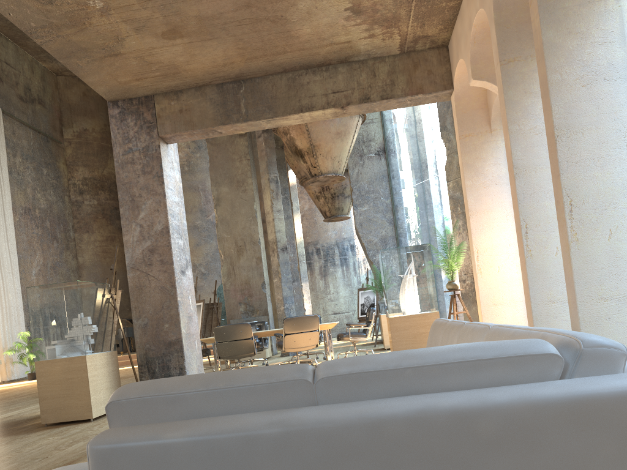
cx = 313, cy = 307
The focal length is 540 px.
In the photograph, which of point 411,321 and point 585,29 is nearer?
point 585,29

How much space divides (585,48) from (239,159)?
11043mm

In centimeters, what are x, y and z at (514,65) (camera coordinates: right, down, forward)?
(168, -203, 451)

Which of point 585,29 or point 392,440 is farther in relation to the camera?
point 585,29

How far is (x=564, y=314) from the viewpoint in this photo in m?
4.45

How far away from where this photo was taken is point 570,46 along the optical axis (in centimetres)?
353

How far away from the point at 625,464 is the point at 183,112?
664cm

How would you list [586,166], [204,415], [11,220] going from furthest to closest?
[11,220], [586,166], [204,415]

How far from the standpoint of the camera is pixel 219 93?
6661mm

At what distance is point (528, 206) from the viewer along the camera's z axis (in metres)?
4.49

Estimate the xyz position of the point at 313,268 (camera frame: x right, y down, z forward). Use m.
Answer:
(-0.01, -1.47, 20.06)

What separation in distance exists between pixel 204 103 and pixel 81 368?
351 centimetres

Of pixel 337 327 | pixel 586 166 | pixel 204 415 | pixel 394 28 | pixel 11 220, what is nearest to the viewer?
pixel 204 415

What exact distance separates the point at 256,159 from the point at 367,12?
1647 cm

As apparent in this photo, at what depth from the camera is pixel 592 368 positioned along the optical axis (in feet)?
4.02

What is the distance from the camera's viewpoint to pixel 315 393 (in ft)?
4.19

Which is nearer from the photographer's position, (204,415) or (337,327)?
(204,415)

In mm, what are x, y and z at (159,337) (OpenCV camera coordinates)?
(-1922, 372, 6716)

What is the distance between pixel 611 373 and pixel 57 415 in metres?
5.89

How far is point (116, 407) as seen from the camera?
1316mm

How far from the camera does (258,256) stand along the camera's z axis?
13664mm

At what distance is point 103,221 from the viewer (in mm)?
21769

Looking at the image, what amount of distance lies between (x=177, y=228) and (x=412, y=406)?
20.8 feet
